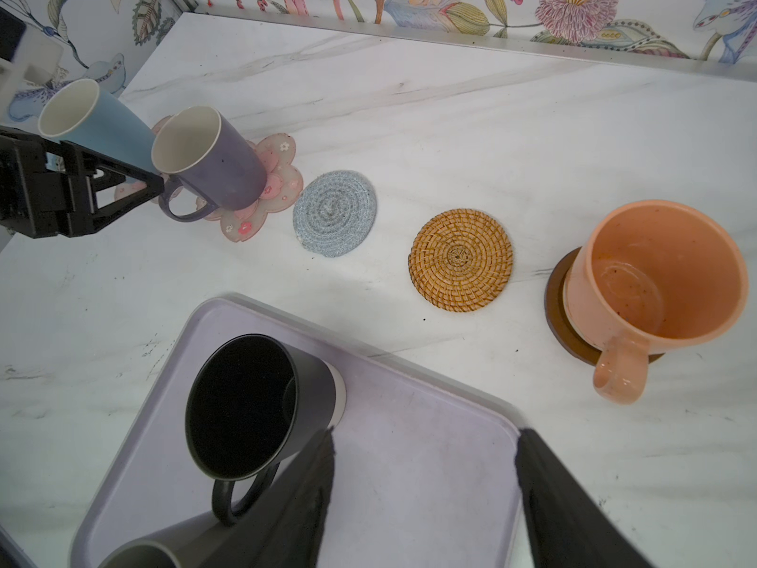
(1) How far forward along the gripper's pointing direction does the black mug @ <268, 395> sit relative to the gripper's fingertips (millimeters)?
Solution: 152
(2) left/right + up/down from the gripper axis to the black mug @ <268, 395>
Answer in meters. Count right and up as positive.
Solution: (-0.145, -0.139)
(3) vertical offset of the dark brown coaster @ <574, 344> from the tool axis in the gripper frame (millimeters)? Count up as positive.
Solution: -91
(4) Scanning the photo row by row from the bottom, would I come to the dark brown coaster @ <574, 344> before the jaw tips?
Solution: No.
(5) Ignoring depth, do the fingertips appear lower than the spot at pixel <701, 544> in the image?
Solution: No.
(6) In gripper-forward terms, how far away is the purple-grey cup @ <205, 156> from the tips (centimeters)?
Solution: 28.3
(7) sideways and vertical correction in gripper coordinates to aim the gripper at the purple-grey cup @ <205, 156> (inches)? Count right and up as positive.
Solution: (-9.1, 1.6)
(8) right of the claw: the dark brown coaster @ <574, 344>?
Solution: Yes.
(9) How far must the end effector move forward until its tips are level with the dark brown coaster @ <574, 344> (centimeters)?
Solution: 16.3
